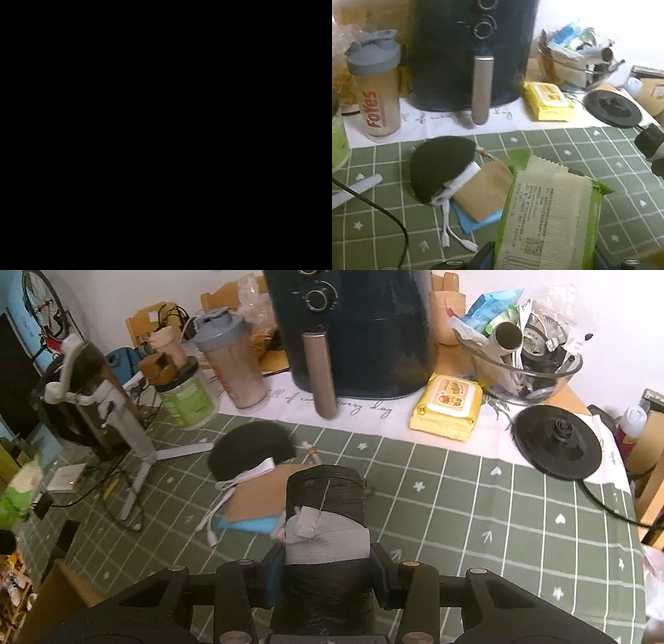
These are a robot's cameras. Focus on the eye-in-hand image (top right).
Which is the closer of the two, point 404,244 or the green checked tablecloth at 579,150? Point 404,244
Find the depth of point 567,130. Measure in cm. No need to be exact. Around 61 cm
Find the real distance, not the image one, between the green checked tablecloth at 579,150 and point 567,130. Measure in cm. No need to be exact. Around 6 cm
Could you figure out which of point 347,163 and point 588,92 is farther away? Point 588,92
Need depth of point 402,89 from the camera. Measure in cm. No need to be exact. Around 66 cm
